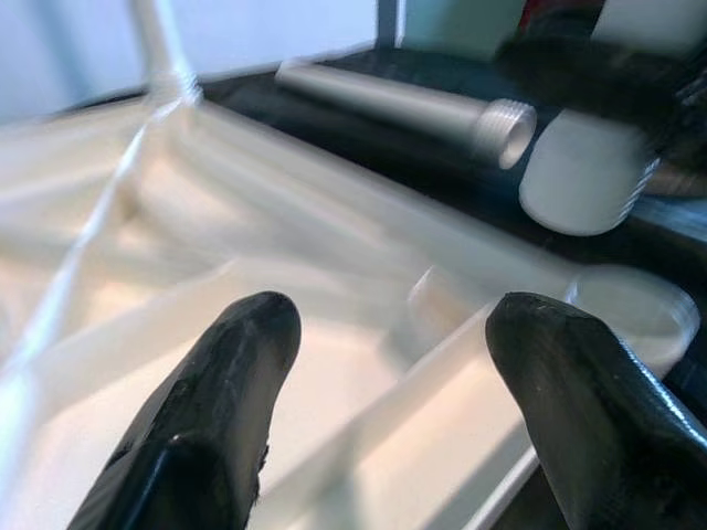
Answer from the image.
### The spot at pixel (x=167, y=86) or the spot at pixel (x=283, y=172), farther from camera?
Of the spot at pixel (x=167, y=86) and the spot at pixel (x=283, y=172), the one farther from the camera is the spot at pixel (x=167, y=86).

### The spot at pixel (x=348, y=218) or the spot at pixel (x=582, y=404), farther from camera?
Of the spot at pixel (x=348, y=218) and the spot at pixel (x=582, y=404), the one farther from the camera is the spot at pixel (x=348, y=218).

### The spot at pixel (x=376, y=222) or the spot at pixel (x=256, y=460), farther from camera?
Of the spot at pixel (x=376, y=222) and the spot at pixel (x=256, y=460), the one farther from the camera is the spot at pixel (x=376, y=222).

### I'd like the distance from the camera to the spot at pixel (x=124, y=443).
The distance from the camera to the spot at pixel (x=124, y=443) is 5.9 centimetres.

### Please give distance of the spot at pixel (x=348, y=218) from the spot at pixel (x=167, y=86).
The spot at pixel (x=348, y=218) and the spot at pixel (x=167, y=86) sit about 23.2 centimetres from each other.

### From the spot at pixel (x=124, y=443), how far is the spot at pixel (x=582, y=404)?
The segment joining the spot at pixel (x=124, y=443) and the spot at pixel (x=582, y=404) has a length of 6.6 centimetres.

